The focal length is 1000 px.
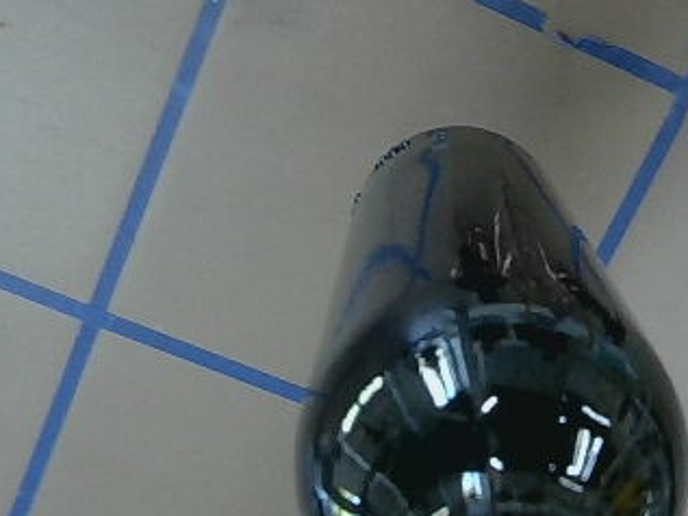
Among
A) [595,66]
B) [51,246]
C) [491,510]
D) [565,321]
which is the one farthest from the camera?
[51,246]

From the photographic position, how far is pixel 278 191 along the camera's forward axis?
531 millimetres

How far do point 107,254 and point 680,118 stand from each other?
309 millimetres

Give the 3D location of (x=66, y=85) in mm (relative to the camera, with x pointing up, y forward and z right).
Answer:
(87, 523, -139)

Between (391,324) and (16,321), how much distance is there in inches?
16.57

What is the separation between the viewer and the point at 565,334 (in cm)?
17.5

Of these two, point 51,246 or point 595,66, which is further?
point 51,246

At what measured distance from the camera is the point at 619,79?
0.500 m

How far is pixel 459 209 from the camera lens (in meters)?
0.235

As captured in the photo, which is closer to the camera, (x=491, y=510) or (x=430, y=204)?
(x=491, y=510)

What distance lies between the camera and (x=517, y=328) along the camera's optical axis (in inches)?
6.91

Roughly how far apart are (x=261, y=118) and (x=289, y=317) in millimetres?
109

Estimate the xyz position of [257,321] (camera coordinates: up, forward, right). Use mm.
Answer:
(-35, 554, -47)

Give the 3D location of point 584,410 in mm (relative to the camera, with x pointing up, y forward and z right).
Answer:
(-26, 167, 41)

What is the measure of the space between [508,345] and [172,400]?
422mm

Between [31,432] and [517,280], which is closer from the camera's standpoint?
[517,280]

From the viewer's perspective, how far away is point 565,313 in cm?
18.1

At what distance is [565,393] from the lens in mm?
167

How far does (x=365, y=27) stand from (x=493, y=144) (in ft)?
0.715

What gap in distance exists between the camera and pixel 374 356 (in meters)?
0.182

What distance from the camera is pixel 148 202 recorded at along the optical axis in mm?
538

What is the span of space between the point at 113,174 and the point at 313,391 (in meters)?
0.365

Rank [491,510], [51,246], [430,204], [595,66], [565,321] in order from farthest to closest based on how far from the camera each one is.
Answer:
1. [51,246]
2. [595,66]
3. [430,204]
4. [565,321]
5. [491,510]
